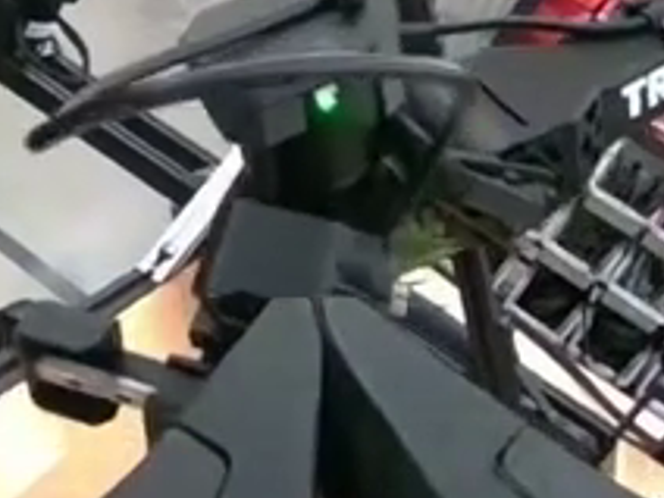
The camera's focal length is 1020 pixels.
what depth is the point at (x=527, y=155) at
Report lengths in mm.
Answer:
419 mm
In this picture, how far from the camera is the point at (x=133, y=142) in mm?
Answer:
744 mm
Who's closer to the camera, the point at (x=205, y=36) or the point at (x=101, y=280)?
Answer:
the point at (x=205, y=36)
Tell me the distance from the viewpoint to the point at (x=114, y=402). Report lengths in mm.
Answer:
399 mm
Which sits in front relative to the camera, the point at (x=51, y=108) or the point at (x=540, y=477)?
Answer:
the point at (x=540, y=477)
